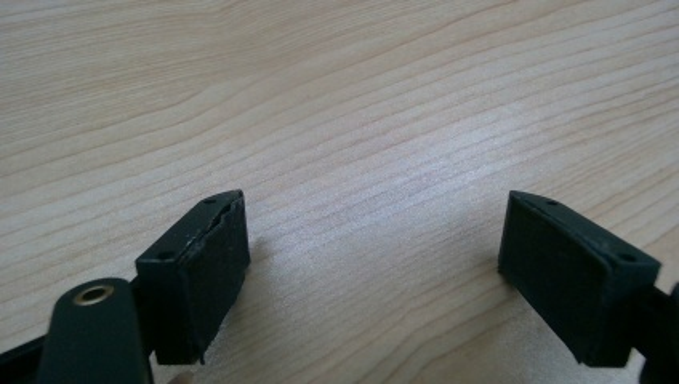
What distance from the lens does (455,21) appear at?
0.520 feet

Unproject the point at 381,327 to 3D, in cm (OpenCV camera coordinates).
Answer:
(1.2, 3.7, 9.6)

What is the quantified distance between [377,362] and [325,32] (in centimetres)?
13.4

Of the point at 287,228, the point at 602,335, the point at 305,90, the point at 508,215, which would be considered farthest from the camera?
the point at 305,90

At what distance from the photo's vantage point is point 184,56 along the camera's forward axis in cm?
14.8

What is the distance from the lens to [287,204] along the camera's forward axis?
11.4cm

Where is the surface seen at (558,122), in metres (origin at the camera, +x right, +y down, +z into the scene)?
(0.082, -0.026, 0.130)

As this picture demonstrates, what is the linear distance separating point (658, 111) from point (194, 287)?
17.1 centimetres

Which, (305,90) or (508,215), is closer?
(508,215)

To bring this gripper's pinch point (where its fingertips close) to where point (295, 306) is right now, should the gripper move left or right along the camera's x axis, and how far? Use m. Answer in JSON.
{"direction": "left", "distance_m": 0.022}

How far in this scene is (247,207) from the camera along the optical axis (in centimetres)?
11.4

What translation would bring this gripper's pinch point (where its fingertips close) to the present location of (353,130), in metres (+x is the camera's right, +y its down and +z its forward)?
(-0.005, -0.030, 0.015)

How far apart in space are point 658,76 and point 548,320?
13.3cm

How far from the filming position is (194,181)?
11.8cm

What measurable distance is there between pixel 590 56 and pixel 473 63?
0.051 metres

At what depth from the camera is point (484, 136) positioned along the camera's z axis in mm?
127

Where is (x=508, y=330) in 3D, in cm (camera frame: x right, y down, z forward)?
(4.6, 3.8, 9.5)

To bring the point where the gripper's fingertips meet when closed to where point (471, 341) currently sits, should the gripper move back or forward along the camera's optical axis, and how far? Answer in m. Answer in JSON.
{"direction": "back", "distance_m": 0.020}

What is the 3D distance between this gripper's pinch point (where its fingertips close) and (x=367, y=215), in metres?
0.001

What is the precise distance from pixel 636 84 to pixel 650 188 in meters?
0.050

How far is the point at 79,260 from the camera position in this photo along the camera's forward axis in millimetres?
105

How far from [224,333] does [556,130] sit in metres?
0.132

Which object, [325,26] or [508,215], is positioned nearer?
[508,215]

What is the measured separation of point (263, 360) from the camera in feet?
0.302

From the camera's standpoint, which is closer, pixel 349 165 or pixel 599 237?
pixel 599 237

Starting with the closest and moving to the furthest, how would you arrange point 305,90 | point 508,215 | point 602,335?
point 602,335 → point 508,215 → point 305,90

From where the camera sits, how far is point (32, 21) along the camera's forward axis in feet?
0.522
